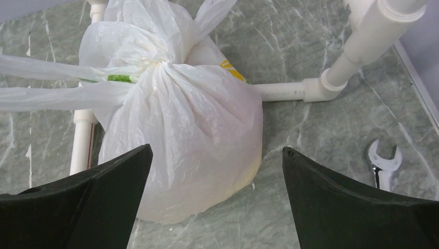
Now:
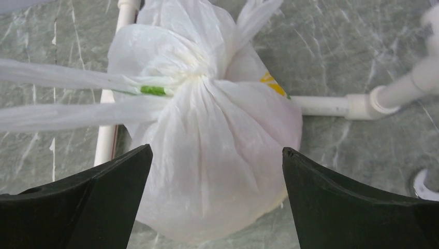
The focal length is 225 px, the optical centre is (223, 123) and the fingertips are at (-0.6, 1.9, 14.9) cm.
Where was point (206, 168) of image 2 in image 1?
[169, 142]
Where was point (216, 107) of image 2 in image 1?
[175, 87]
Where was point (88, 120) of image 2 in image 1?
[55, 100]
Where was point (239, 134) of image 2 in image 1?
[198, 110]
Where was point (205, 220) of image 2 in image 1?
[172, 193]
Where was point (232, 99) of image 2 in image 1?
[190, 79]
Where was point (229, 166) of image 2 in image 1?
[190, 139]
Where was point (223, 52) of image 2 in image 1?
[180, 40]
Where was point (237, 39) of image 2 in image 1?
[195, 31]
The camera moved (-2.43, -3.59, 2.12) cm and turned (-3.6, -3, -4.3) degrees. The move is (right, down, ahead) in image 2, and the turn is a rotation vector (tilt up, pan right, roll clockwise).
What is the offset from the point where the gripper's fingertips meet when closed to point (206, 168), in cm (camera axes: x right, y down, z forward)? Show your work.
Same point in image 1: (169, 142)
Lens distortion: small
Corrected for the turn = (169, 142) rotated by (3.6, 3, 4.3) degrees = (181, 124)
Disparity in y = 124 - 168 = -44 px
Pixels from centre = 124 - 123 = 1 px
Depth = (focal length × move down - pixels from centre × move ahead) / disparity = (225 × (-3.59) - 1 × 2.12) / (-44) = (-807.75 - 2.12) / (-44) = -809.87 / (-44) = 18.4 cm
Right of the camera = (x - centre x) × depth / focal length = (206 - 223) × 18.4 / 225 = -1.4 cm
Down from the camera = (y - centre y) × depth / focal length = (168 - 123) × 18.4 / 225 = 3.7 cm
Offset = (right, down, depth) - fingertips = (-1.4, 3.7, 18.4) - (-0.6, 1.9, 14.9) = (-0.8, 1.8, 3.5) cm
Would closing now pinch that exact spot? no
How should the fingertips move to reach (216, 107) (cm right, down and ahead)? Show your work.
Same point in image 1: (175, 87)
Lens distortion: small
Corrected for the turn = (175, 87) rotated by (3.6, 3, 4.3) degrees = (190, 70)
Disparity in y = 70 - 107 = -37 px
Pixels from centre = 70 - 123 = -53 px
Depth = (focal length × move down - pixels from centre × move ahead) / disparity = (225 × (-3.59) - (-53) × 2.12) / (-37) = (-807.75 - (-112.36)) / (-37) = -695.39 / (-37) = 18.8 cm
Right of the camera = (x - centre x) × depth / focal length = (216 - 223) × 18.8 / 225 = -0.6 cm
Down from the camera = (y - centre y) × depth / focal length = (107 - 123) × 18.8 / 225 = -1.3 cm
Offset = (right, down, depth) - fingertips = (-0.6, -1.3, 18.8) - (-0.6, 1.9, 14.9) = (0.0, -3.2, 3.9) cm
Would closing now pinch that exact spot? no
